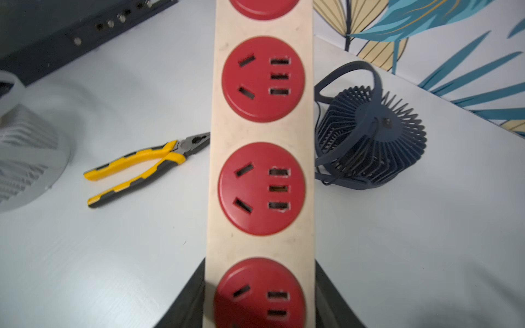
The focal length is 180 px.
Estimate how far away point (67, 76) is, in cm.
33.3
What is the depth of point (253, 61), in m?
0.082
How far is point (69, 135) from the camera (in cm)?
28.3
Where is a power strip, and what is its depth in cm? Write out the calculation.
Position in the image: (259, 276)
Endpoints: (210, 164), (313, 164)
Size in pixels = 313 − 210 = 103 px
Actual size ≈ 4.4 cm
Distance from the camera = focal length × actual size ÷ size in pixels = 180 × 4.4 ÷ 103 = 7.7 cm
